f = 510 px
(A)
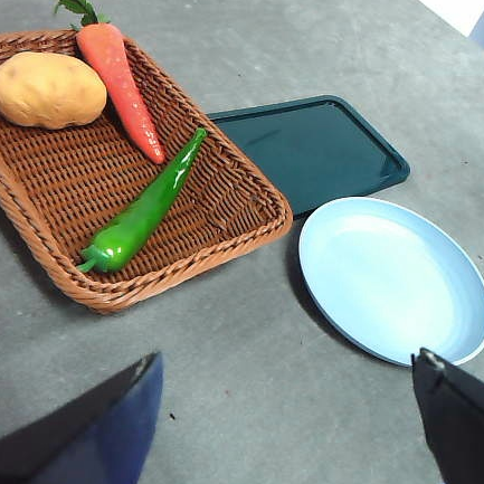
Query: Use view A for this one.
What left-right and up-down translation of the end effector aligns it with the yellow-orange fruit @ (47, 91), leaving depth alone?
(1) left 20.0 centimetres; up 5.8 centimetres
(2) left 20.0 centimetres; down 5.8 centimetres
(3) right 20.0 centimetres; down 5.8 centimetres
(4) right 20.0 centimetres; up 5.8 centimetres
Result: 1
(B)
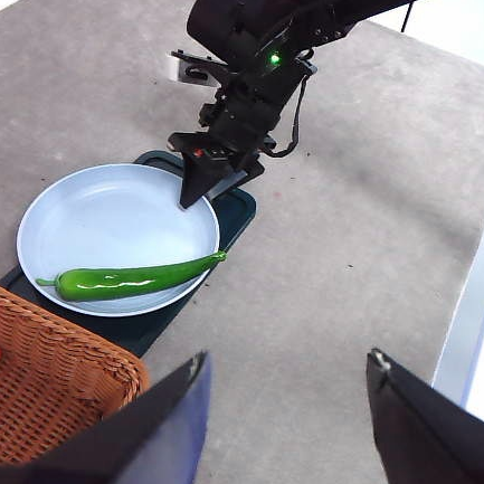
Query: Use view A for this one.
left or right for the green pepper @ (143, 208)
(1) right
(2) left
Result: 2
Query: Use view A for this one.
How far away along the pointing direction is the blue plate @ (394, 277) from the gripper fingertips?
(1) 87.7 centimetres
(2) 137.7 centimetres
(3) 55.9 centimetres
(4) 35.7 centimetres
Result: 4
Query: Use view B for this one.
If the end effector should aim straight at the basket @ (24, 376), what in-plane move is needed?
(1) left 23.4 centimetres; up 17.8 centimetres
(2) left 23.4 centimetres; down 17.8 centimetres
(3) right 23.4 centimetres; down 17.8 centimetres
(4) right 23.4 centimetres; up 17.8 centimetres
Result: 2
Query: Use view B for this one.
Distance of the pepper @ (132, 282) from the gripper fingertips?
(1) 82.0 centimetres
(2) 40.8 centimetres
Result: 2
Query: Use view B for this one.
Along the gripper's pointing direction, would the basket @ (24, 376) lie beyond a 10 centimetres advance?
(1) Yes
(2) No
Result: 1
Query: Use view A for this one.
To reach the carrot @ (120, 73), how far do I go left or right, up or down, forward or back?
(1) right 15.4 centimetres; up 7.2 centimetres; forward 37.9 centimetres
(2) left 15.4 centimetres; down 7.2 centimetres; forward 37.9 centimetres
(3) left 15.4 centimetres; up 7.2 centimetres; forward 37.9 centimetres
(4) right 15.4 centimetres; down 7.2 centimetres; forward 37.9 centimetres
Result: 3
